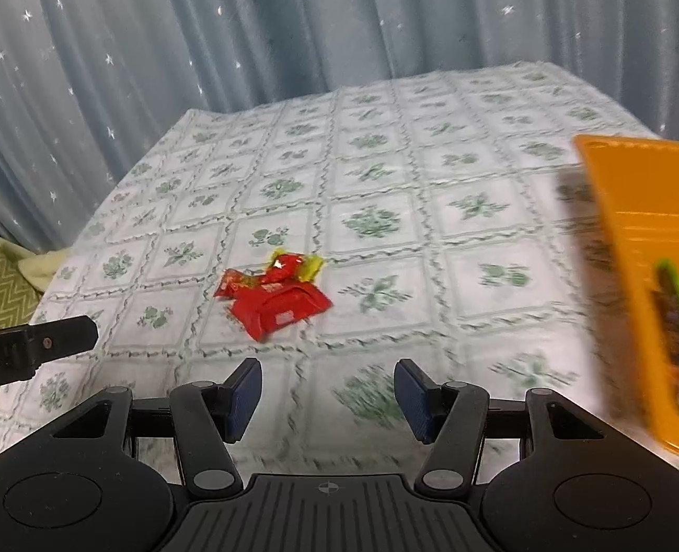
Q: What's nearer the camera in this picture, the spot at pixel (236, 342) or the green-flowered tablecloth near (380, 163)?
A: The spot at pixel (236, 342).
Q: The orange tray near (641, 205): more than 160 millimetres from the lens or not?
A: Yes.
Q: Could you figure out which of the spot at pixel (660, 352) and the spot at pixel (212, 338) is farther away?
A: The spot at pixel (212, 338).
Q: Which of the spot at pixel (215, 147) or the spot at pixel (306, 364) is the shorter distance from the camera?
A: The spot at pixel (306, 364).
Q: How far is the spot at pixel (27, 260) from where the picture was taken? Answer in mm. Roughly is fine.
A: Around 942 millimetres.
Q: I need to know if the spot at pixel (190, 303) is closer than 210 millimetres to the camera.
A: No.
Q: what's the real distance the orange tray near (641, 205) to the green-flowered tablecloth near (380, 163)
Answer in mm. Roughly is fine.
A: Around 284 millimetres.
